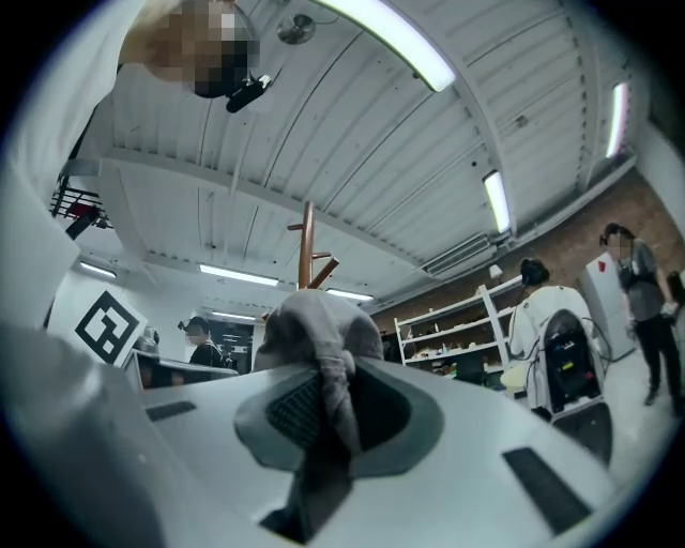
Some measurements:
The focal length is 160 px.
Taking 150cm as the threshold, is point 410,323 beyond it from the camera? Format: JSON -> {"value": true}
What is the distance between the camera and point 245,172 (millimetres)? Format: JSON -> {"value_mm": 1297}
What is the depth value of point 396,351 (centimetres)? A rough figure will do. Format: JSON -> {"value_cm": 350}
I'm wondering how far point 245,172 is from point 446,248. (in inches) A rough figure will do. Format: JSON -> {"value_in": 132}
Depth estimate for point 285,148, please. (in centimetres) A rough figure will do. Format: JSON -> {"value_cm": 117}
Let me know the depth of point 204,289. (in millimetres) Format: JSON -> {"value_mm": 3146}
